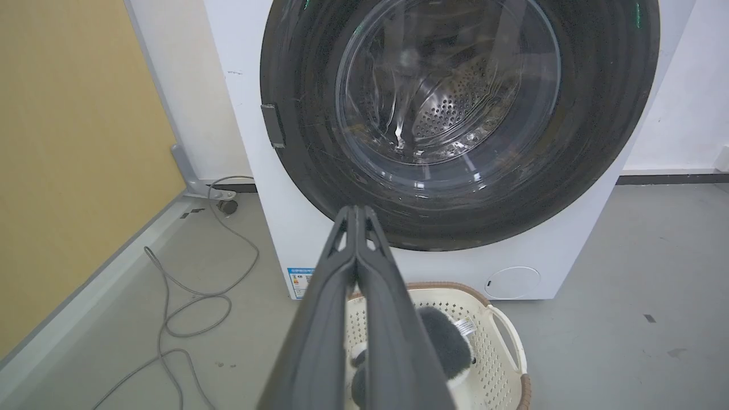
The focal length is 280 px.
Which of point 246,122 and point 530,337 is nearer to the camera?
point 246,122

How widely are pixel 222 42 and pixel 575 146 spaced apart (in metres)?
0.502

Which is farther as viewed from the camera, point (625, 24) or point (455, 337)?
point (455, 337)

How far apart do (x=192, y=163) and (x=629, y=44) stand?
1272 mm

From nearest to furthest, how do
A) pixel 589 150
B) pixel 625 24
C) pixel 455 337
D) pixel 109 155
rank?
pixel 625 24
pixel 589 150
pixel 455 337
pixel 109 155

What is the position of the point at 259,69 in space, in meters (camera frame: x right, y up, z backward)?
(-0.138, 0.176, -0.381)

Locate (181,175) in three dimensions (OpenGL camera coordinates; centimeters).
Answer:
(-68.1, 8.3, -105.6)

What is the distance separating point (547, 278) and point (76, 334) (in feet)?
3.769

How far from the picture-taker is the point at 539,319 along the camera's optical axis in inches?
24.52

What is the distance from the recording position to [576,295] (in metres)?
0.663

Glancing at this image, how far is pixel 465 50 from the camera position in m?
0.384

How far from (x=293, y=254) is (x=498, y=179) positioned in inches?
16.44

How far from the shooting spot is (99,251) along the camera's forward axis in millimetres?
753

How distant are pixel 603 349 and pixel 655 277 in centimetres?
30.8

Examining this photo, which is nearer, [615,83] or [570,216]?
[615,83]

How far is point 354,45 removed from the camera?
1.233 feet

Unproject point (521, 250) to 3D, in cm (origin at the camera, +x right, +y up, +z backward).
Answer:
(32.0, -10.6, -54.3)

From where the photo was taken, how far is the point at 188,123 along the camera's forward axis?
101.2 centimetres

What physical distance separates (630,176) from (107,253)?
176.3 centimetres

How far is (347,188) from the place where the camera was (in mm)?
461

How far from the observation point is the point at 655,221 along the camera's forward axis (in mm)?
846

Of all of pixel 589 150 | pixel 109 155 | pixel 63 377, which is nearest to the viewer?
pixel 589 150

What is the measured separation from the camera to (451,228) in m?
0.473
